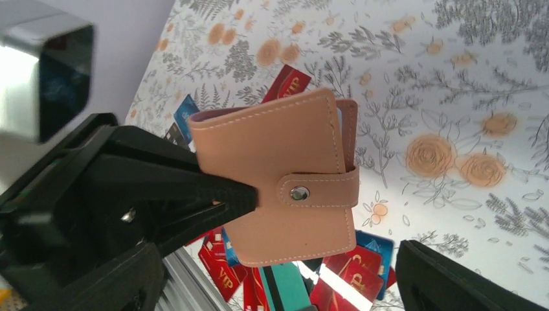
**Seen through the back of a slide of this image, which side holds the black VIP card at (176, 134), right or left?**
right

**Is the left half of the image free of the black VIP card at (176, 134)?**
no

